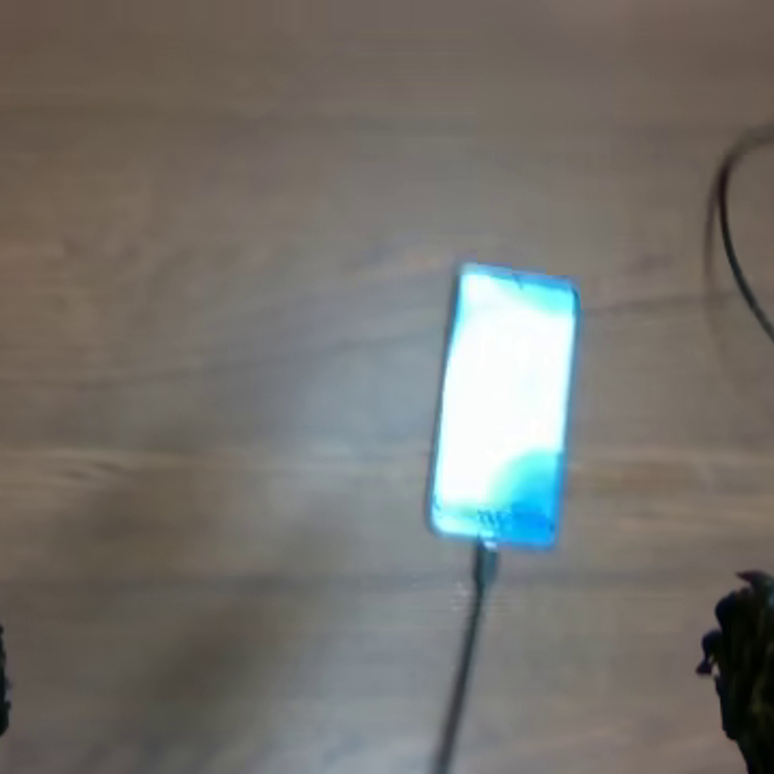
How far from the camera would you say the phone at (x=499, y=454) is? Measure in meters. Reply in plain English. The estimated depth of the phone at (x=499, y=454) from the camera is 0.412 m.
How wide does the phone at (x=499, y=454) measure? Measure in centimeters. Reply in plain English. The real width of the phone at (x=499, y=454) is roughly 7.7 cm.
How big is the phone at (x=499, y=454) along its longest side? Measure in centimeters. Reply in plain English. In real life, the phone at (x=499, y=454) is about 16.4 cm long.
